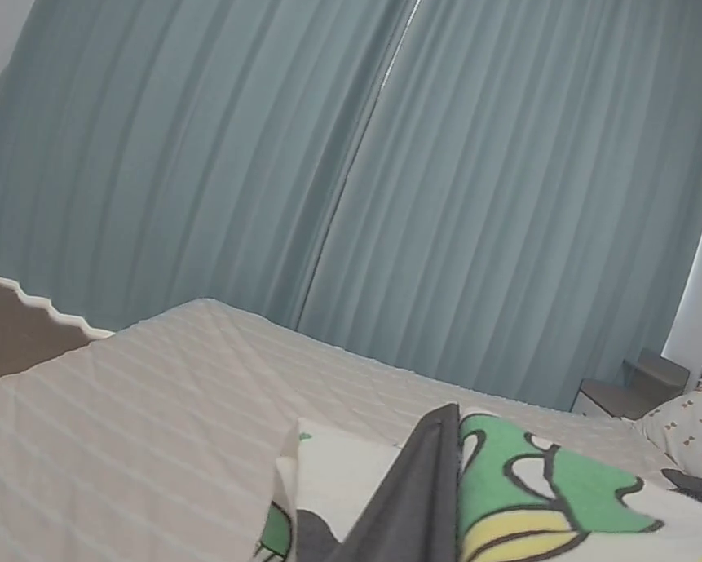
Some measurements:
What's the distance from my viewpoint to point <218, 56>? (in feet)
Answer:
5 feet
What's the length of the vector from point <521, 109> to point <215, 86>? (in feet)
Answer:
4 feet
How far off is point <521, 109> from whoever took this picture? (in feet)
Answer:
5 feet
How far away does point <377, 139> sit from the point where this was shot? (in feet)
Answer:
5 feet
